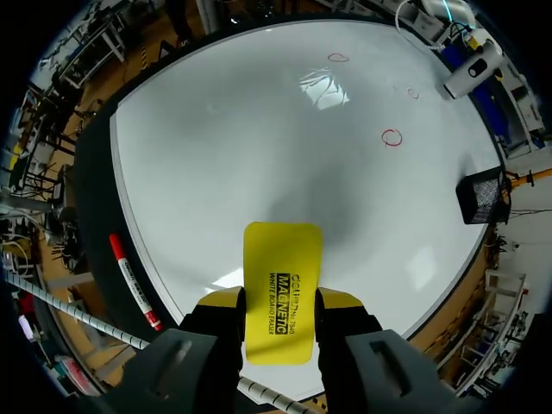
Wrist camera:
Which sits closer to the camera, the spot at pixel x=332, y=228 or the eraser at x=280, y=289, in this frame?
The eraser at x=280, y=289
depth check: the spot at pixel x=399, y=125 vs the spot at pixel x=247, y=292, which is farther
The spot at pixel x=399, y=125
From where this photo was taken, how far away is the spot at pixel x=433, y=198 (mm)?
194 mm
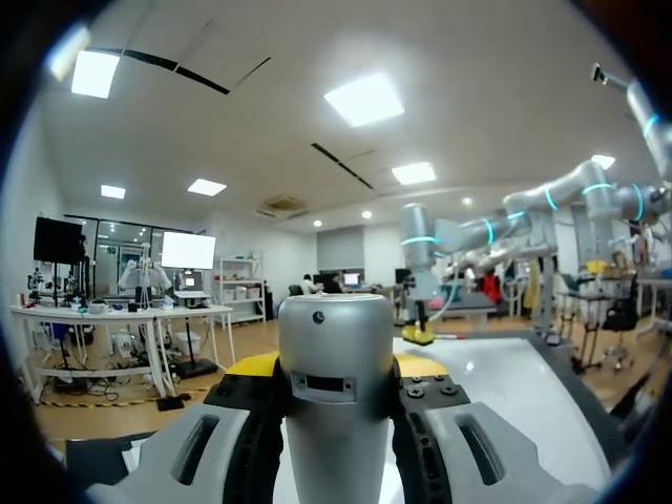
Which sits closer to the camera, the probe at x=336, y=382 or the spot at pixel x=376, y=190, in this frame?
The probe at x=336, y=382
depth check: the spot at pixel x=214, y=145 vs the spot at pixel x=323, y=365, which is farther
The spot at pixel x=214, y=145
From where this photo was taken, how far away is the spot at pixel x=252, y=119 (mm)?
1897 mm
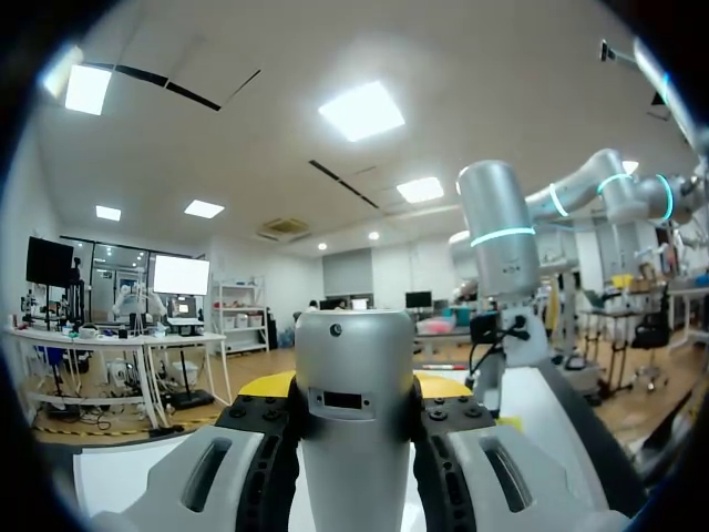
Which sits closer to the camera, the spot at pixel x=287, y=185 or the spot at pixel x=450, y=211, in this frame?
The spot at pixel x=287, y=185
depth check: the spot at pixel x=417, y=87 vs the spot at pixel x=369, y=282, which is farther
The spot at pixel x=369, y=282
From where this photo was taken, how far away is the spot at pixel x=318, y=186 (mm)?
3127 mm
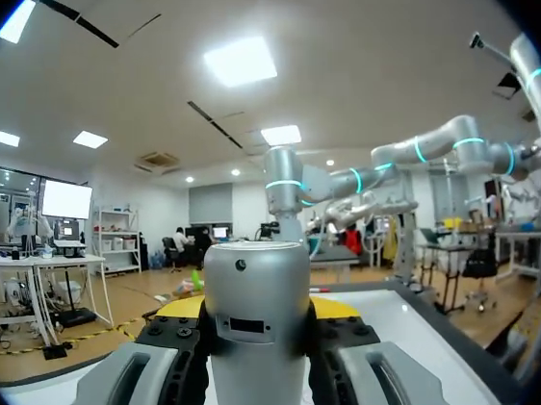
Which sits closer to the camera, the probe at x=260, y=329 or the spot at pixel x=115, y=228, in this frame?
The probe at x=260, y=329
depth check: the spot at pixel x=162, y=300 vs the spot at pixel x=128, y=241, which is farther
The spot at pixel x=128, y=241
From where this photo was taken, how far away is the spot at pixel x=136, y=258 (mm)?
4135 mm
